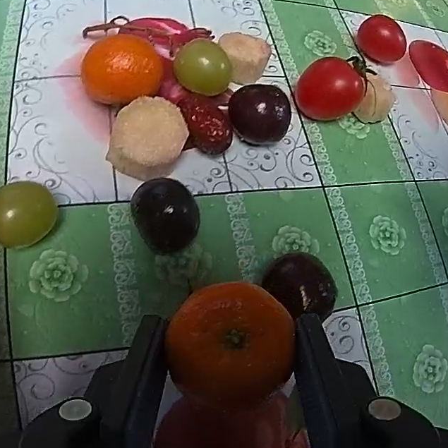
For grasp planning: is the width of the dark round fruit seen at (x=259, y=113) less than 0.04 meters? Answer: yes
From the orange seen at (x=123, y=69) to the dark round fruit seen at (x=259, y=113): what is the 3D move in camera-relative left/right, up/down and forward/back? Use metres. Round it. Answer: 0.06 right, 0.02 down and 0.02 forward
